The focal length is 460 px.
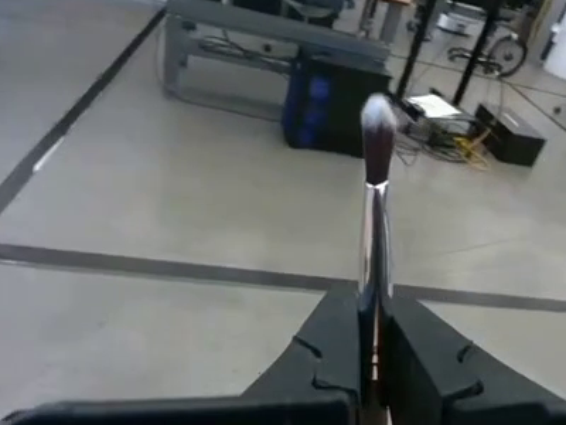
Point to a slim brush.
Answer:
[374,179]

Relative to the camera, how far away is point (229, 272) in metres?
1.556

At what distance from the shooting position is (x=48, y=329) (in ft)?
4.162

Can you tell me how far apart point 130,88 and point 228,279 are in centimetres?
153.1

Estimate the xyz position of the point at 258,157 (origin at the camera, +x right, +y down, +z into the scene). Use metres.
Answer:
(-0.111, -0.259, 2.226)

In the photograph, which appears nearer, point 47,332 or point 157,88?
point 47,332

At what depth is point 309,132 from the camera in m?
2.338

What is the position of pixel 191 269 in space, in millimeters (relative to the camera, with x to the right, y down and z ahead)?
(-293, 188, 1534)

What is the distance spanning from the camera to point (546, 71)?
4.721 meters

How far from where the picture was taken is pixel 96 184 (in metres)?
1.827

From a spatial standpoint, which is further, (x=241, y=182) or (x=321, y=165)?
(x=321, y=165)

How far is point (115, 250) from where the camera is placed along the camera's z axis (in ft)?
5.090

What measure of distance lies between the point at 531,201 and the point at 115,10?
328.1 centimetres

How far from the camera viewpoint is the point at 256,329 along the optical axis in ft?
4.517

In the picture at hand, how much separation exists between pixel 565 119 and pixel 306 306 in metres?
3.513

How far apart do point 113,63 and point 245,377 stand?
7.435 feet

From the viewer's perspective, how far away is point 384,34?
2.547 m
